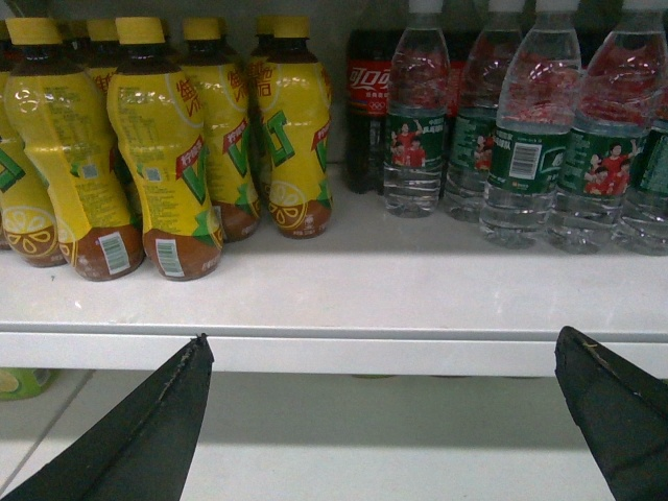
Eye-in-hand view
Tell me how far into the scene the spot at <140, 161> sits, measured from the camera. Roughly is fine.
32 centimeters from the camera.
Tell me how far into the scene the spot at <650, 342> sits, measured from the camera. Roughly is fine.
32 centimeters from the camera.
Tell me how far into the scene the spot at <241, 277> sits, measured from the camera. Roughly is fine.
39 centimeters from the camera.
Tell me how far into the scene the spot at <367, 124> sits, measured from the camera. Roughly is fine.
50 centimeters from the camera.
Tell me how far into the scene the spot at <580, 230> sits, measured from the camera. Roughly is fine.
41 centimeters from the camera.
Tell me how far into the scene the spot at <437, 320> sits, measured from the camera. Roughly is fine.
33 centimeters from the camera.
